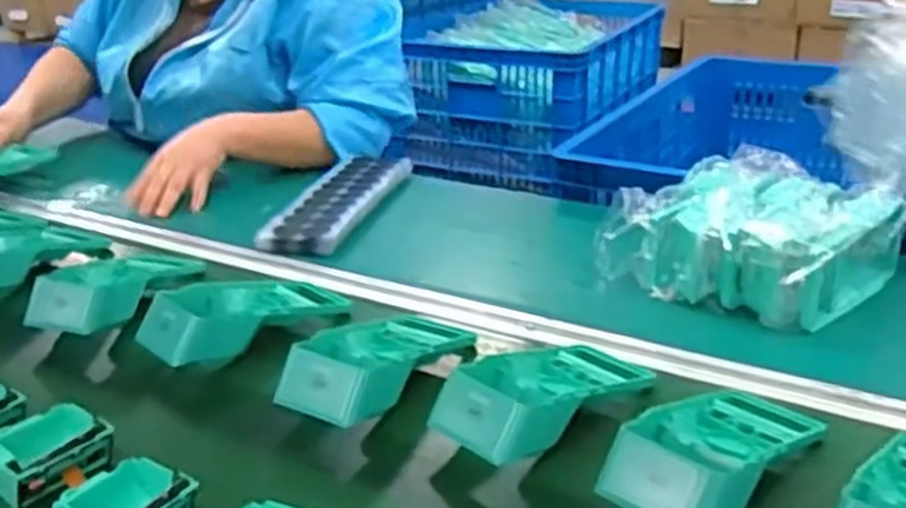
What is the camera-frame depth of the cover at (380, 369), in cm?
76.9
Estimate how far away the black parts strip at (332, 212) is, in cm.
112.5
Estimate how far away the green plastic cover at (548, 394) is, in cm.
71.4
